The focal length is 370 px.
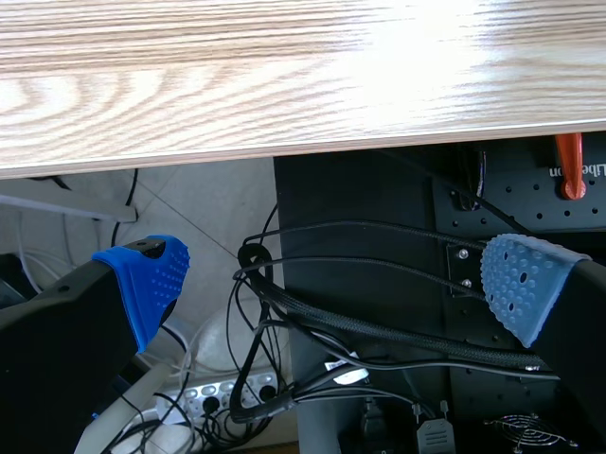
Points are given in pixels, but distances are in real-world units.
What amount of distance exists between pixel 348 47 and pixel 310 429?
351 millimetres

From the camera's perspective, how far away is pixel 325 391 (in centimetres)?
35.7

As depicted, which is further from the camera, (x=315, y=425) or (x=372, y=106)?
(x=315, y=425)

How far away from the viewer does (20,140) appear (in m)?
0.14

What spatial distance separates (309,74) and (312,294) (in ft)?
0.83

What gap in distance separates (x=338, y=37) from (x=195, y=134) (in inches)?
2.77

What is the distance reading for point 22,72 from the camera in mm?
143

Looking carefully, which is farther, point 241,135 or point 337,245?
point 337,245

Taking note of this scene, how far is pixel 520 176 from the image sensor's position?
37.5cm

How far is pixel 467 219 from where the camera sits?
37.3 centimetres

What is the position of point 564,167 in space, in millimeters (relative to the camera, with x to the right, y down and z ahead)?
(259, -67, 369)

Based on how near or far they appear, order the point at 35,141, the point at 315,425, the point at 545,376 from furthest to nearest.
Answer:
the point at 315,425 > the point at 545,376 > the point at 35,141

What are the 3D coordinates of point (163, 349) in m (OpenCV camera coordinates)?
(-0.317, 0.256, 0.825)

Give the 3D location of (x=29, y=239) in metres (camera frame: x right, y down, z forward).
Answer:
(-0.623, 0.011, 0.832)

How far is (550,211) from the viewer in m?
0.38

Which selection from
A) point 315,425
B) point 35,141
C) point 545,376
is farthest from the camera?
point 315,425

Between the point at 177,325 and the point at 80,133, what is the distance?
77.0 cm

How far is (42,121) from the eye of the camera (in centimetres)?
14.3

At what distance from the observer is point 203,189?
85.2 cm

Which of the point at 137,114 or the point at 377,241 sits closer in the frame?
the point at 137,114

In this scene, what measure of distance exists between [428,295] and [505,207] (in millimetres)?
118

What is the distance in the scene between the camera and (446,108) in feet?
0.50

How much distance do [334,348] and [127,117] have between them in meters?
0.26
